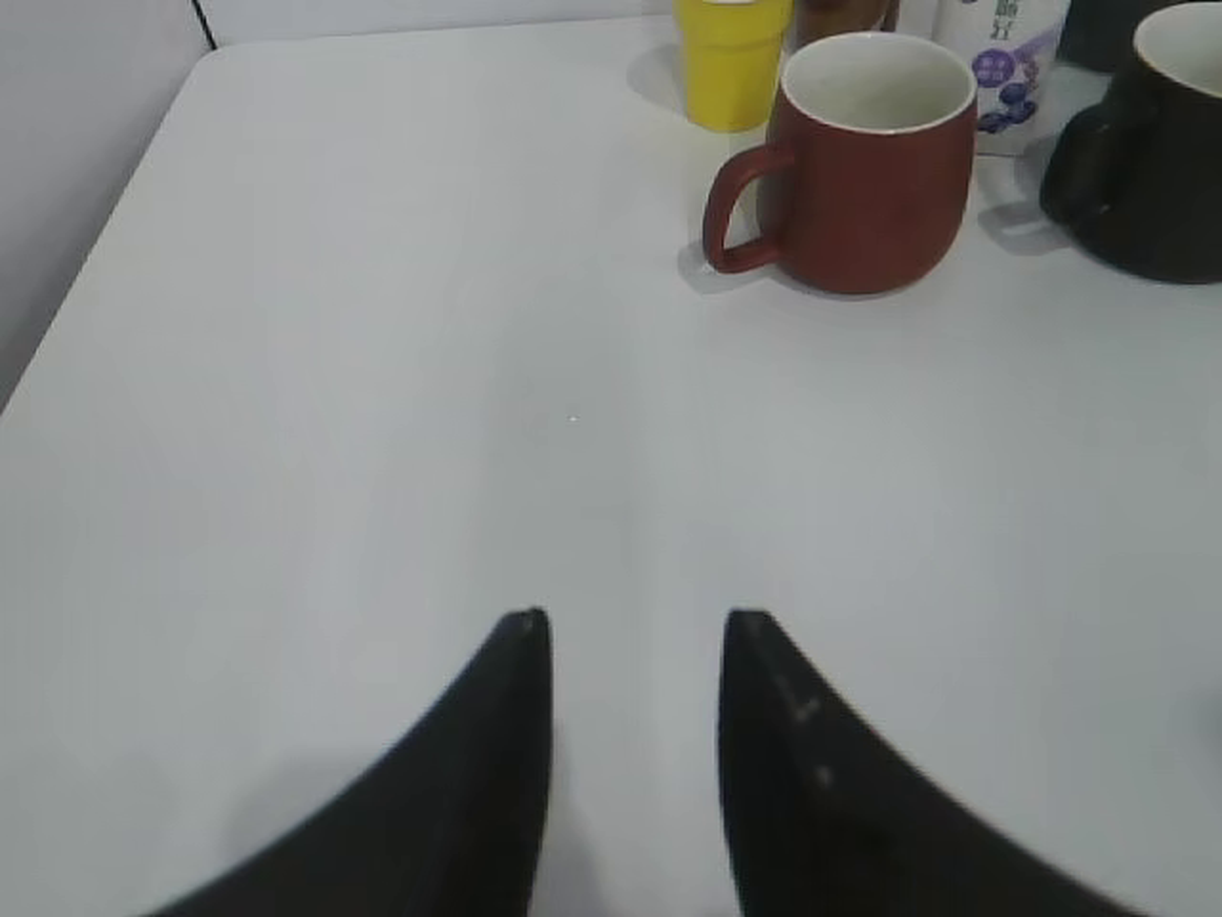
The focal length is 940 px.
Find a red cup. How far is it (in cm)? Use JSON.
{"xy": [869, 161], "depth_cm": 36.4}
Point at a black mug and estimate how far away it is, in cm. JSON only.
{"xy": [1156, 155], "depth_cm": 37.9}
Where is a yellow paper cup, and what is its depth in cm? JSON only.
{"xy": [730, 58], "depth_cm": 47.5}
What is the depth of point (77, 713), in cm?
30.2
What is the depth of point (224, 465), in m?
0.369
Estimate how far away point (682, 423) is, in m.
0.370
